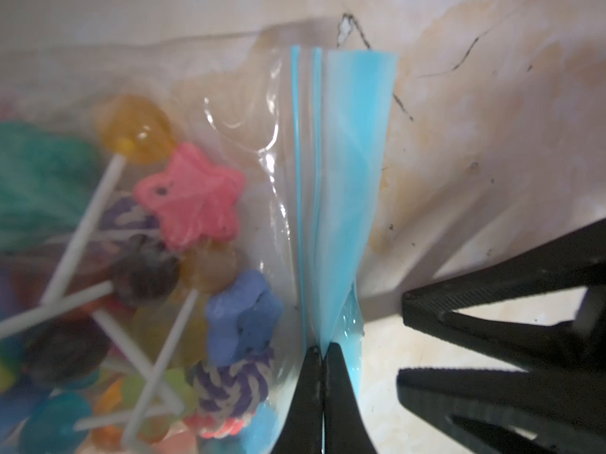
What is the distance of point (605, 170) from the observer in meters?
0.108

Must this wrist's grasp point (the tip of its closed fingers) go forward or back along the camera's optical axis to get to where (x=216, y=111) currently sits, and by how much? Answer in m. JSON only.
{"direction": "back", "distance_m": 0.032}

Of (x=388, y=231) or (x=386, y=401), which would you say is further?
(x=386, y=401)

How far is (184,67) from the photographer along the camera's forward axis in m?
0.062

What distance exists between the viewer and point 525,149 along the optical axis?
3.70 inches

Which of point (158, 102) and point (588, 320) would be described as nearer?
point (158, 102)

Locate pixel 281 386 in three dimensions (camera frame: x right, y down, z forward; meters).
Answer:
(-0.007, 0.052, 0.092)

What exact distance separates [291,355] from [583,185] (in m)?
0.147

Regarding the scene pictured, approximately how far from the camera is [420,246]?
9.6 cm

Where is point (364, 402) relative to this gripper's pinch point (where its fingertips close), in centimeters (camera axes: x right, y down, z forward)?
(2.2, 2.6, 1.9)

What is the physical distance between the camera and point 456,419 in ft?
0.247

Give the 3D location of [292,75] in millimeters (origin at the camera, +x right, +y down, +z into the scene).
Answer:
(-3, -38, 67)

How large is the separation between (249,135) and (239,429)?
8.6cm

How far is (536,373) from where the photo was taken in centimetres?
6.0

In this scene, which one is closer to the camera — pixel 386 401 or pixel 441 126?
pixel 441 126

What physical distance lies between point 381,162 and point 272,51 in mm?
43

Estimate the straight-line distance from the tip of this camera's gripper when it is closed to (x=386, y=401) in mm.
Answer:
49

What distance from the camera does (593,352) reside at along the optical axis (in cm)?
8.3

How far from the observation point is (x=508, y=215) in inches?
4.03

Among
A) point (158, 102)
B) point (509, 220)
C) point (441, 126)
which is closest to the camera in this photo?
point (158, 102)

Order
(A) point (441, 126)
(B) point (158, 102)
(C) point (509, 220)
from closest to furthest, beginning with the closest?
(B) point (158, 102)
(A) point (441, 126)
(C) point (509, 220)

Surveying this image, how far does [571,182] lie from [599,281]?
57mm

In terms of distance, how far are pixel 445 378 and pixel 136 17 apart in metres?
0.115

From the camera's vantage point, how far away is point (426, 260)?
9.9 cm

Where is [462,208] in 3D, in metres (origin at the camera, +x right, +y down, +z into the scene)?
(0.062, -0.007, 0.095)

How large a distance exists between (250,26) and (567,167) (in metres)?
0.135

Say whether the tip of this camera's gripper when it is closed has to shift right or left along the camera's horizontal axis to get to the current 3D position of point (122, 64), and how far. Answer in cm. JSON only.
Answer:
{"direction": "left", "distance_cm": 4.7}
